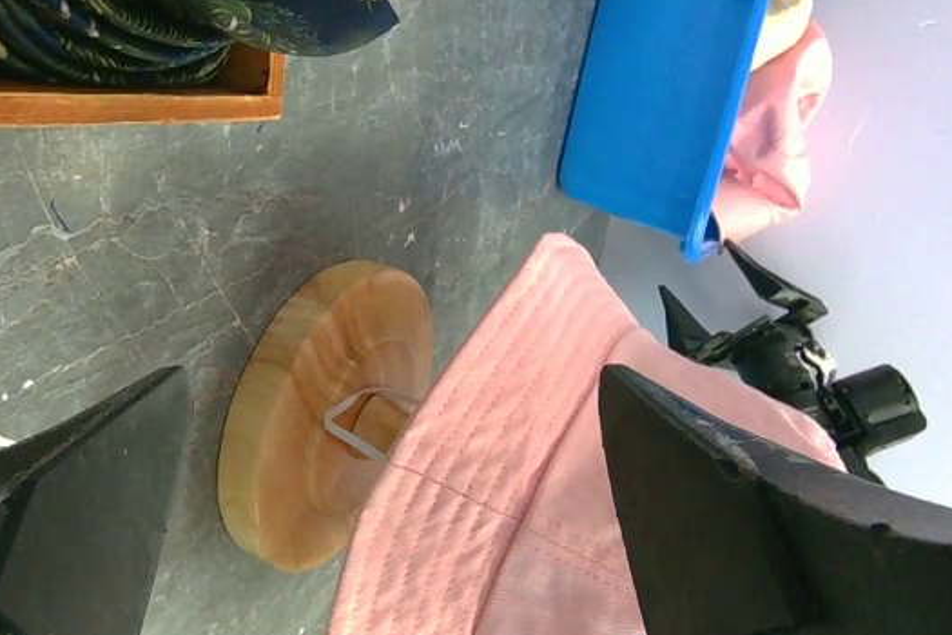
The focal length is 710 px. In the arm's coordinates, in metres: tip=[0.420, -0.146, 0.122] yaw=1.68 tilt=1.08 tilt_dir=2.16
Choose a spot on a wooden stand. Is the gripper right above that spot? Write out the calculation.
Wooden stand: at (300, 430)
Going straight down, the gripper lands at: (53, 265)
Gap right in the picture ≈ 0.077 m
Gap up in the picture ≈ -0.102 m
Picture right, in the arm's axes = (cos(yaw), sin(yaw)) = (cos(1.68), sin(1.68)) = (-0.109, 0.994)
Picture up, in the arm's axes = (-sin(yaw), cos(yaw)) = (-0.994, -0.109)
Move = gap right × picture right + gap up × picture up = 0.077 × (-0.109, 0.994) + (-0.102) × (-0.994, -0.109) = (0.093, 0.088) m
New position = tip + move = (0.420, -0.146) + (0.093, 0.088) = (0.513, -0.058) m
Length of the move = √(0.093² + 0.088²) = 0.128 m
Lined up (within 0.02 m)? 0.128 ≥ 0.02, so no
